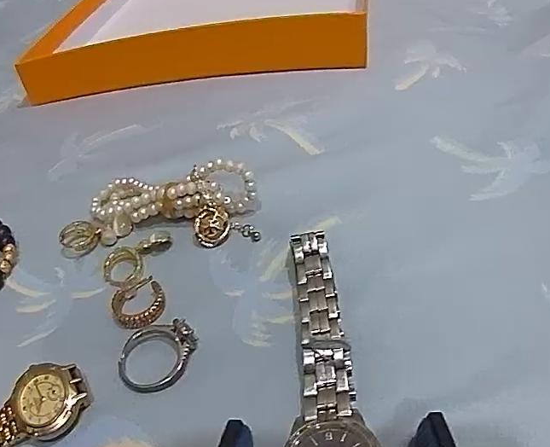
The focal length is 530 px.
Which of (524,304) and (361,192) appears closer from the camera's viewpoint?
(524,304)

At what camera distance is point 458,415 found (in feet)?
0.397

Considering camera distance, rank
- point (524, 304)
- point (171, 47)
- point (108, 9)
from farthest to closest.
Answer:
point (108, 9), point (171, 47), point (524, 304)

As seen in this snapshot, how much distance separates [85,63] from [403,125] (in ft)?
0.593

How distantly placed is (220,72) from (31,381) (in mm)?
191

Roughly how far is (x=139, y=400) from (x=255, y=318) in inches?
1.65

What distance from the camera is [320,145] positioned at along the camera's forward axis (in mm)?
217

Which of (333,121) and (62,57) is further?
(62,57)

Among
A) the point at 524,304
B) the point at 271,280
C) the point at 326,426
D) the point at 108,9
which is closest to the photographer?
the point at 326,426

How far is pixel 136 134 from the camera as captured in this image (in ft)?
0.815

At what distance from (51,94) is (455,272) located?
0.842 feet

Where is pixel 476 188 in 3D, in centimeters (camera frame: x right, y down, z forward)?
(7.3, -1.4, 18.4)

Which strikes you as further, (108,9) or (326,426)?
(108,9)

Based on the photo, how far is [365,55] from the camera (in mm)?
261

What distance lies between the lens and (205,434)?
129 mm

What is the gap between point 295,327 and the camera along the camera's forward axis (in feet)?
0.495

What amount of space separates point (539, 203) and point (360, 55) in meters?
0.128

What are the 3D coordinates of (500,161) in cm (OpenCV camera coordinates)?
(8.8, -2.6, 19.4)

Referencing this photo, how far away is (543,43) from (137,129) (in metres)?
0.226

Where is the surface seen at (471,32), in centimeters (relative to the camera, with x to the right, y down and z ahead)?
(11.5, -11.9, 29.1)

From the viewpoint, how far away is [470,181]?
18.7 centimetres

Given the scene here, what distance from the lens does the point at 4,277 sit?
18.7 centimetres

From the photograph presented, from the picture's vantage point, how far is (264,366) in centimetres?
14.2
